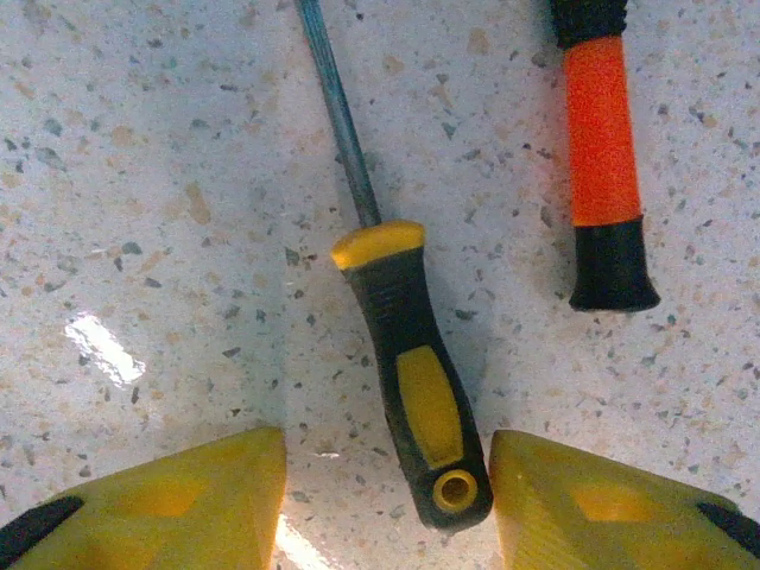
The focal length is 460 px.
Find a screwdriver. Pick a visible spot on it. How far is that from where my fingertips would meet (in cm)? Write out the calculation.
Where the fingertips would meet: at (386, 454), depth ~ 9.3 cm
Screwdriver: at (429, 415), depth ~ 8.1 cm
Forward = object depth - fingertip depth = 8.1 - 9.3 = -1.2 cm
Right of the fingertips ~ 0.7 cm
Down from the fingertips ~ -1.1 cm
Total distance = sqrt(forward**2 + right**2 + down**2) = sqrt((-1.2)**2 + 0.7**2 + (-1.1)**2) = 1.8 cm
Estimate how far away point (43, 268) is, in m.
0.084
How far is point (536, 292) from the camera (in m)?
0.096
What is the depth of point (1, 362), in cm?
8.6
